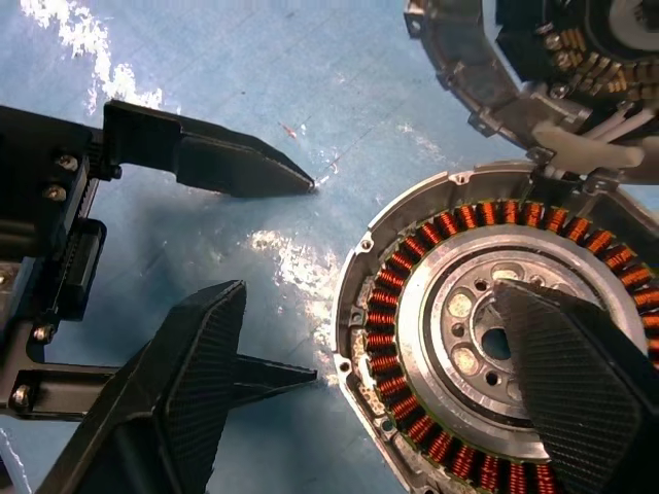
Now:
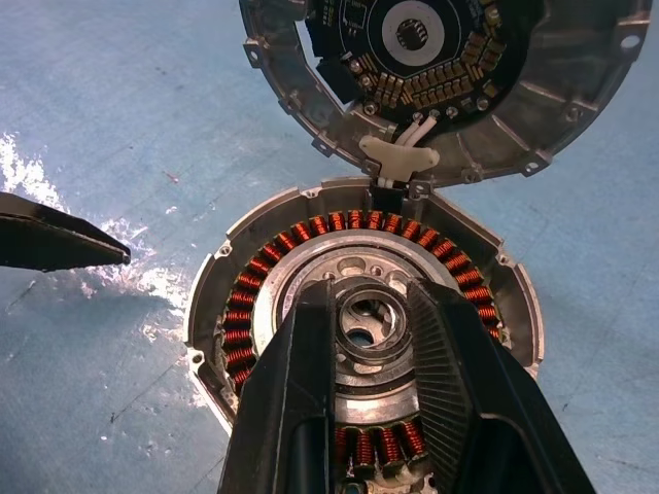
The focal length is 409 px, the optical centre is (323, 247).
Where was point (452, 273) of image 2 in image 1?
[630, 292]
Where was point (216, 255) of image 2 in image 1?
[357, 250]
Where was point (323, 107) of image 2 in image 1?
[494, 85]
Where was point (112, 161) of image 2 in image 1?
[226, 108]
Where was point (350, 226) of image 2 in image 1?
[504, 221]
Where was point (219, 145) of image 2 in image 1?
[338, 91]
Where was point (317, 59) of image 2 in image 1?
[498, 27]
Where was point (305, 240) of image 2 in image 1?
[451, 234]
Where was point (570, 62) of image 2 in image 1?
out of view
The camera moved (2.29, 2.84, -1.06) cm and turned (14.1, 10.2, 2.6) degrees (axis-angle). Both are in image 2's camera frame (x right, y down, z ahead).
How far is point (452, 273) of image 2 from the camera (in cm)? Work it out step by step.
Same point in image 1: (630, 292)
Lens distortion: small
Without the rotation = (630, 292) rotated by (-14.1, -10.2, -2.6) degrees = (544, 376)
Parallax in y = 376 - 273 = 103 px
Pixels from centre = 376 - 247 = 129 px
Depth = (focal length * move down - pixels from centre * move ahead) / parallax = (409 * 2.84 - 129 * (-1.06)) / 103 = (1161.56 - (-136.74)) / 103 = 1298.3 / 103 = 12.6 cm
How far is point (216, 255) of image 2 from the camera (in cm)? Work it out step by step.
Same point in image 1: (357, 250)
Lens distortion: small
Without the rotation = (357, 250) rotated by (-14.1, -10.2, -2.6) degrees = (286, 353)
Parallax in y = 353 - 255 = 98 px
Pixels from centre = 353 - 247 = 106 px
Depth = (focal length * move down - pixels from centre * move ahead) / parallax = (409 * 2.84 - 106 * (-1.06)) / 98 = (1161.56 - (-112.36)) / 98 = 1273.92 / 98 = 13.0 cm
